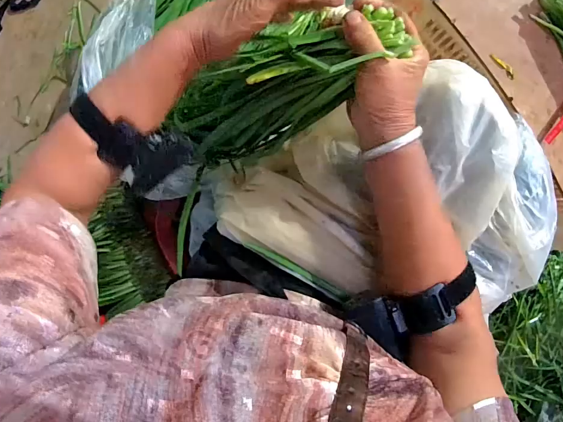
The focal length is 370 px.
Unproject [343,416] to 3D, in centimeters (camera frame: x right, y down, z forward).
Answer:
(3.5, 11.8, 18.2)

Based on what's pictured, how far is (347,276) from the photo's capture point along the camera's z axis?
0.339 m

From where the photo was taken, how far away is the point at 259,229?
0.360m

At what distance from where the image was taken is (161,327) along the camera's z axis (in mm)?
200

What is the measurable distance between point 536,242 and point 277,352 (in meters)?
0.311

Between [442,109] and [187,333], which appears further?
[442,109]

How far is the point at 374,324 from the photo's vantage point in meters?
0.289

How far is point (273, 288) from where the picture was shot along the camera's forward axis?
0.346 meters

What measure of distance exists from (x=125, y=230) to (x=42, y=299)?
1.819ft

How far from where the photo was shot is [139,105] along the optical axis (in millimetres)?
267

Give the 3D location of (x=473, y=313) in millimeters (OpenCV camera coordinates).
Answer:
(157, 89, 265)

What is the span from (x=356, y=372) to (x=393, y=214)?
0.438ft

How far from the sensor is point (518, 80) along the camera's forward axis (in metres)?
0.381

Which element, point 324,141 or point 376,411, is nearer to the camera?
point 376,411

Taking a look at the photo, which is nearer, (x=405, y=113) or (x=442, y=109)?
(x=405, y=113)

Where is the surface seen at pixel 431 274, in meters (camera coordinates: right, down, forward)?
(0.120, 0.054, 0.275)

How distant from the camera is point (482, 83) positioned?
0.316m

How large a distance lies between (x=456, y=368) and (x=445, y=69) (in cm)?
27.3

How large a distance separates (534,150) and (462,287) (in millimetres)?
217

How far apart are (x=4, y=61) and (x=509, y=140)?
4.044 ft

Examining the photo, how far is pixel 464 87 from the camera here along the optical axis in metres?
0.303

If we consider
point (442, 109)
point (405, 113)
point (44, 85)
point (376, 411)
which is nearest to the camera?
point (376, 411)

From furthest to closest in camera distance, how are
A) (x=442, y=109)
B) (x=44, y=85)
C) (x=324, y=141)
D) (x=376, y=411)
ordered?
(x=44, y=85) → (x=324, y=141) → (x=442, y=109) → (x=376, y=411)
